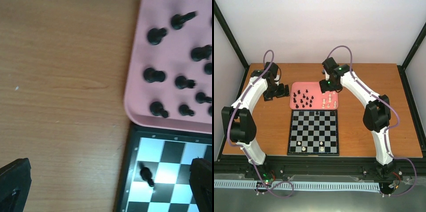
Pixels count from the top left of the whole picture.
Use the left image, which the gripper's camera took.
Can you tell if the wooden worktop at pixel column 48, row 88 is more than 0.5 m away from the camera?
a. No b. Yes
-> a. No
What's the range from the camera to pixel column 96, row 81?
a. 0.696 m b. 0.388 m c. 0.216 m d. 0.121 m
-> c. 0.216 m
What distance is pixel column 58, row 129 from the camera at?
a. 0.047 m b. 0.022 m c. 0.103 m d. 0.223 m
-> d. 0.223 m
